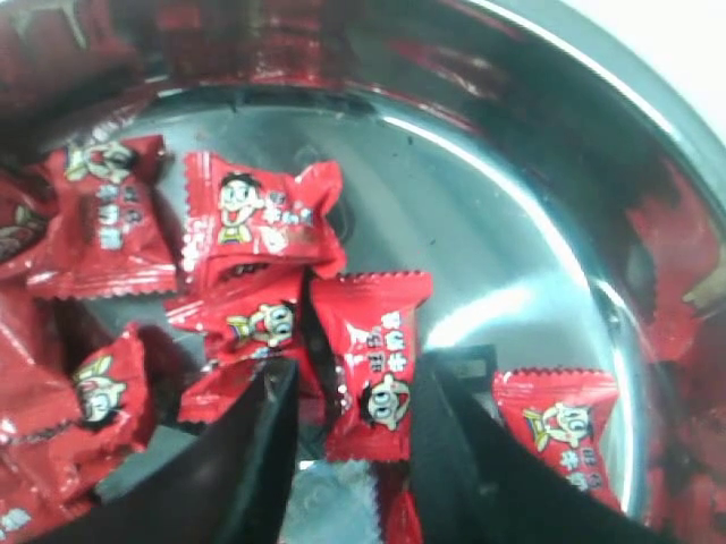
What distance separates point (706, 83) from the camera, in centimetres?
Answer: 14.9 centimetres
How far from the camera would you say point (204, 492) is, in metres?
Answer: 0.068 metres
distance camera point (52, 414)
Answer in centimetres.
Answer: 11.7 centimetres
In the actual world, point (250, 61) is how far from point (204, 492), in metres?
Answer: 0.090 metres
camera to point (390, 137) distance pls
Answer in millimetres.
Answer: 135 millimetres
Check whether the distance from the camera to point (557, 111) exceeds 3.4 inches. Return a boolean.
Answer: true
